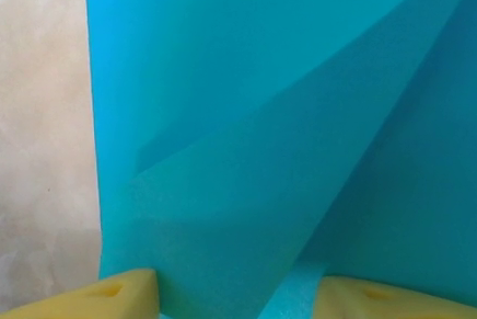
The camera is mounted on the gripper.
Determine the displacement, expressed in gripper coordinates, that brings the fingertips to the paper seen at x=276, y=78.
0.6 centimetres right, then 4.5 centimetres up, then 0.7 centimetres forward

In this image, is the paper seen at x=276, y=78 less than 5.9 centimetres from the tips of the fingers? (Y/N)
Y

